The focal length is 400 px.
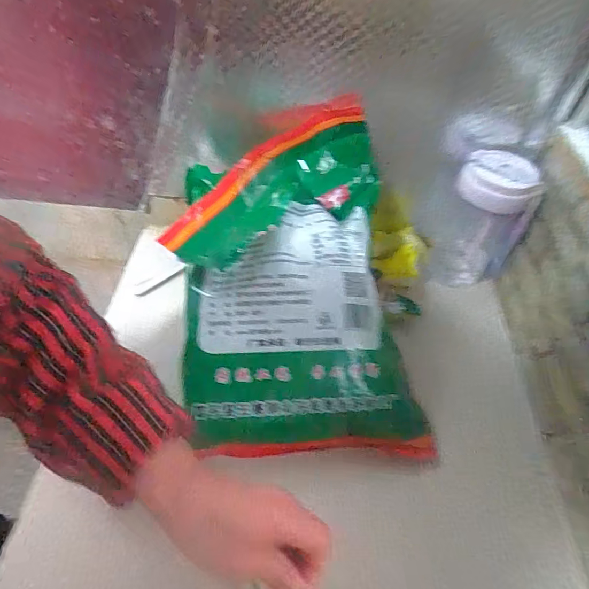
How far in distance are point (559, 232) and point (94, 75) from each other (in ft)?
1.812

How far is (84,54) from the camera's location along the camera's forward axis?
0.437 m

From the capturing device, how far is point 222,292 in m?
0.403

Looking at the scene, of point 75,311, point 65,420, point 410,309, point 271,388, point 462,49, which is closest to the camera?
point 65,420

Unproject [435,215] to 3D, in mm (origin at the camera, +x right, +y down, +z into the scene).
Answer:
(204, -115, 581)

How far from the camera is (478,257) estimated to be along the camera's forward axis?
1.798 ft

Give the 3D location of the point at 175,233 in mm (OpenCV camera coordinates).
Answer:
(-123, -63, 415)

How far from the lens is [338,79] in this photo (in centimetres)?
50.3

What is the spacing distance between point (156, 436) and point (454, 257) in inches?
18.26

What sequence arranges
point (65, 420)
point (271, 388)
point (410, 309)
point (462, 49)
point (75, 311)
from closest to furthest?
1. point (65, 420)
2. point (75, 311)
3. point (271, 388)
4. point (462, 49)
5. point (410, 309)

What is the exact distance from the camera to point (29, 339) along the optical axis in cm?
27.2

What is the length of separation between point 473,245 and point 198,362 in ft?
1.312

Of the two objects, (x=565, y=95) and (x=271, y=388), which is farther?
(x=565, y=95)

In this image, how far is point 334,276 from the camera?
413 millimetres

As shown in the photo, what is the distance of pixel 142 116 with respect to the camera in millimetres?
490

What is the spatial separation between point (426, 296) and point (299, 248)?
0.250 meters

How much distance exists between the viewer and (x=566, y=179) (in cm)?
42.6

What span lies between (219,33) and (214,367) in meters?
0.345

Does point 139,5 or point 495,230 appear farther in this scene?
point 495,230

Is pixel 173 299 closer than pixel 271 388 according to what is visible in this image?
No

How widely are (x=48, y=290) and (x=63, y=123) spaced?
0.317 metres

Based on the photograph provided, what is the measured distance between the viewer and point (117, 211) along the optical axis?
23.75 inches

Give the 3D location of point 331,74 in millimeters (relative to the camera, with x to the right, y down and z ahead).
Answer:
(45, -269, 492)
